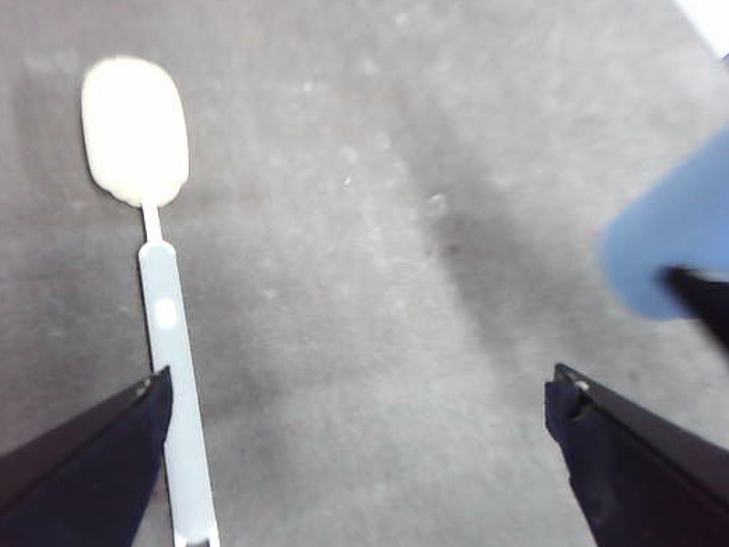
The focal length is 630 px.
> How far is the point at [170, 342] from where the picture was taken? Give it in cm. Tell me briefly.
Roughly 32.6 cm from the viewpoint.
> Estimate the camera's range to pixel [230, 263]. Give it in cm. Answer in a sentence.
Its depth is about 37.9 cm.
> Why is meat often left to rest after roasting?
Resting helps the meat keep more of its juices when it is cut.
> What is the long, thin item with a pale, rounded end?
A utensil, possibly a spatula or brush
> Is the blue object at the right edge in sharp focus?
No, it is blurry.
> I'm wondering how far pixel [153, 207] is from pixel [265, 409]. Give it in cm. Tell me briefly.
About 12.9 cm.
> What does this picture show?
A long-handled utensil with a pale, rounded head lies on a grey surface between two dark gripper fingers, with a blurry blue object at the right.
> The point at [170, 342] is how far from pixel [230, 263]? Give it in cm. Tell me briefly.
roughly 7.0 cm
